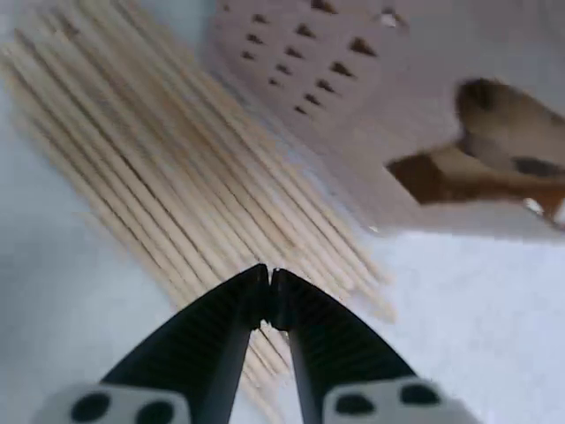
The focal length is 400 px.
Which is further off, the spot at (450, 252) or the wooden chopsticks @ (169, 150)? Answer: the spot at (450, 252)
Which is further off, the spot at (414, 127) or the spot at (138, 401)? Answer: the spot at (414, 127)
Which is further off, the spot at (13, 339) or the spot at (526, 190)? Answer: the spot at (13, 339)
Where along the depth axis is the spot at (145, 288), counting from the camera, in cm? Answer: approx. 18.4 centimetres
